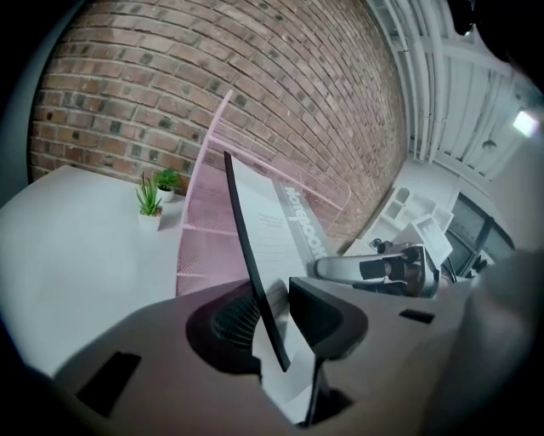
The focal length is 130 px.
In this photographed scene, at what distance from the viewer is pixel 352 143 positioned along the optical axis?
719mm

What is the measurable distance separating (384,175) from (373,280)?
1.901 metres

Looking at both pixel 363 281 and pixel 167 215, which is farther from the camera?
pixel 167 215

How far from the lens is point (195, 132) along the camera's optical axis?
1.123 ft

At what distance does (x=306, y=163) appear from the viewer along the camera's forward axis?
2.119 feet

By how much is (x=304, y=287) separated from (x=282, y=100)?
60.1cm

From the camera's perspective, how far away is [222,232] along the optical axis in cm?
12.6

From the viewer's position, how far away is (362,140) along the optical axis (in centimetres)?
75.6

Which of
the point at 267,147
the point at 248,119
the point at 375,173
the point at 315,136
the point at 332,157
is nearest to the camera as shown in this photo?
the point at 248,119

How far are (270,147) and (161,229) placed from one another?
1.592 feet

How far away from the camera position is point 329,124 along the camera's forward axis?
564mm

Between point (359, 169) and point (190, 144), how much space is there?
45.82 inches

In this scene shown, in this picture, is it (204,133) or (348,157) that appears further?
(348,157)

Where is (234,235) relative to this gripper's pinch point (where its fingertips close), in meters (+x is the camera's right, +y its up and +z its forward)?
(-0.051, 0.031, 0.027)

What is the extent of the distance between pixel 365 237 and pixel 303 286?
2.375m

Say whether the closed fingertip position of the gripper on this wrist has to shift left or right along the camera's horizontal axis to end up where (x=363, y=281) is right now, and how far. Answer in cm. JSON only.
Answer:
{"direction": "right", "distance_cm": 8.2}

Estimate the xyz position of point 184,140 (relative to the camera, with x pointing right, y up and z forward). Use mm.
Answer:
(-294, 247, 341)

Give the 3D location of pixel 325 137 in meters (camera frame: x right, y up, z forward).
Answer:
(0.283, 0.419, 0.601)

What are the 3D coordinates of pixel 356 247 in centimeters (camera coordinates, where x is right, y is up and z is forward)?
(136.8, -52.7, 186.4)

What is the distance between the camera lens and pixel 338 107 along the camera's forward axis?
52.2 cm

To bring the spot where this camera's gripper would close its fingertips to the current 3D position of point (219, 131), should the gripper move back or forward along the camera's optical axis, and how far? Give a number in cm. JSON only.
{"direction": "forward", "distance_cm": 27.0}

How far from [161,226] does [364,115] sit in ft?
3.907

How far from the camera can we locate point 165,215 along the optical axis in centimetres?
29.2

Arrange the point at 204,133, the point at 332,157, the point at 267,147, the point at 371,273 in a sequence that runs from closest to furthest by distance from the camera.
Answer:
the point at 371,273, the point at 204,133, the point at 267,147, the point at 332,157

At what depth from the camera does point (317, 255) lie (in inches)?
5.64

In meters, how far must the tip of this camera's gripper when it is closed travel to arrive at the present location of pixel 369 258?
0.092
